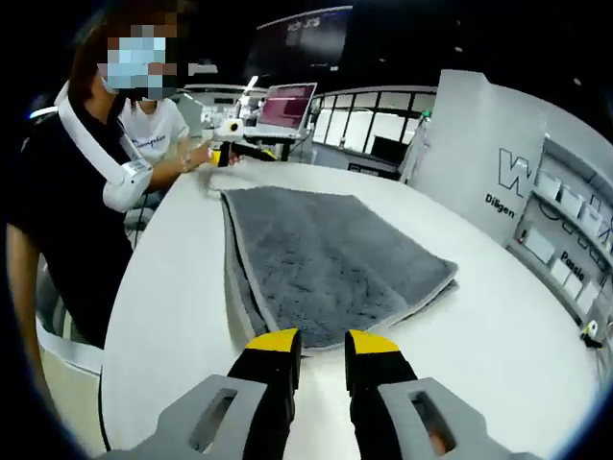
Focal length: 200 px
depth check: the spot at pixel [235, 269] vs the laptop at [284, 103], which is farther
Out of the spot at pixel [235, 269] and the laptop at [284, 103], the one further from the camera is the laptop at [284, 103].

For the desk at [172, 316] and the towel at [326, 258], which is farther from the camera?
Comparing the towel at [326, 258] and the desk at [172, 316], the more distant object is the towel.

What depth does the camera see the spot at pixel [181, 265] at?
The distance from the camera to the spot at pixel [181, 265] is 0.200 m.

